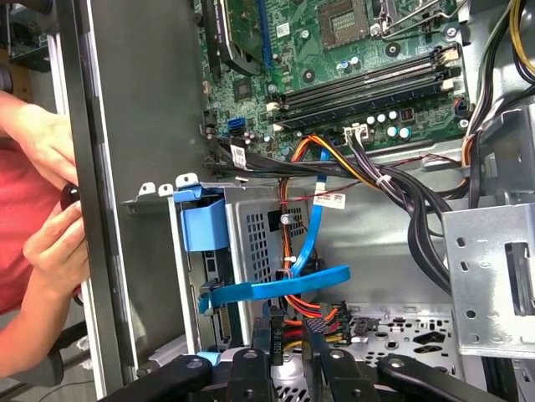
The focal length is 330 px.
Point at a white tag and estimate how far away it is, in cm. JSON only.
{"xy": [238, 152], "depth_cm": 26.5}
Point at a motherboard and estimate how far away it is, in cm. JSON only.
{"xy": [370, 70], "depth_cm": 27.9}
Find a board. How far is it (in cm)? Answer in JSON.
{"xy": [238, 96], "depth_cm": 34.5}
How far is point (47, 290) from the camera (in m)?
0.483
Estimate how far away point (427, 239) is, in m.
0.185
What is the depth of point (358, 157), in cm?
24.5
